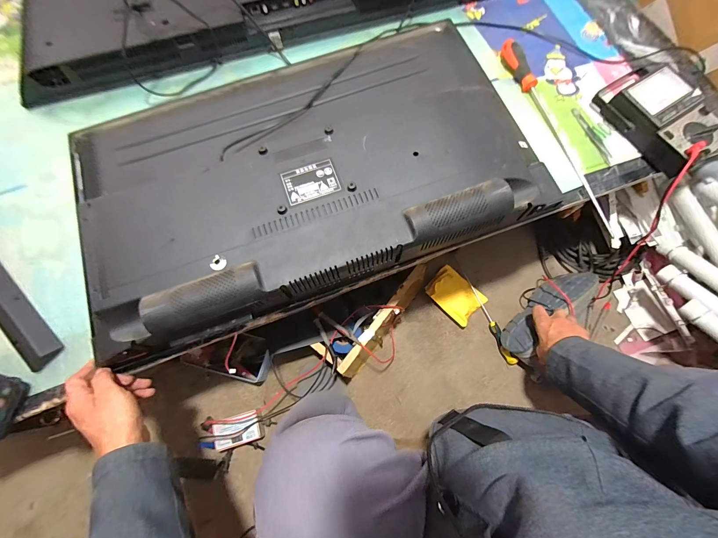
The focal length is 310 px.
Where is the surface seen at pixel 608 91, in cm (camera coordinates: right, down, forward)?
(44.1, -31.5, 55.4)

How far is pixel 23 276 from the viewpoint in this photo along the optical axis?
48.0 centimetres

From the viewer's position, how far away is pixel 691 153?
1.524ft

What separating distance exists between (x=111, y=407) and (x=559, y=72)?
2.869ft

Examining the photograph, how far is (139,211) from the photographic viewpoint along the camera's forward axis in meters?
0.418

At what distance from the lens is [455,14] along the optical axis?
0.623 metres

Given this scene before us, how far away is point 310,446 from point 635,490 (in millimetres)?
281

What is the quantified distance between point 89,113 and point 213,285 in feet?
1.601

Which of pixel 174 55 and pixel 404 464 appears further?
pixel 174 55

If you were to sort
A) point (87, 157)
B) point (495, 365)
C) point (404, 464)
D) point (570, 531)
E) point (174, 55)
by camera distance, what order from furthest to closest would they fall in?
1. point (495, 365)
2. point (174, 55)
3. point (87, 157)
4. point (404, 464)
5. point (570, 531)

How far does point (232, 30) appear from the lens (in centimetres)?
56.3

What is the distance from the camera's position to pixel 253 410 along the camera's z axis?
668mm

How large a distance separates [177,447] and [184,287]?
0.517 m

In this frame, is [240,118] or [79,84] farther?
[79,84]

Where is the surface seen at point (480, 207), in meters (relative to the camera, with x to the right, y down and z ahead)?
(0.159, -0.081, 0.409)

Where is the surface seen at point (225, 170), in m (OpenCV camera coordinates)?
(-0.190, -0.140, 0.446)

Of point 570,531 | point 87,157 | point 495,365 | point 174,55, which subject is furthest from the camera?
point 495,365

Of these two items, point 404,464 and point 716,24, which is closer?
point 404,464

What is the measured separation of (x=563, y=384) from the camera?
49.4 cm

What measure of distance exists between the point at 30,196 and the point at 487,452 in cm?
78.6

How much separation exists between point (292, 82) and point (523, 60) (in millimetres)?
404

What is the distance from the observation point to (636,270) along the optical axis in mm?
725

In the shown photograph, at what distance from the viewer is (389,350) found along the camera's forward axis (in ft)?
2.363
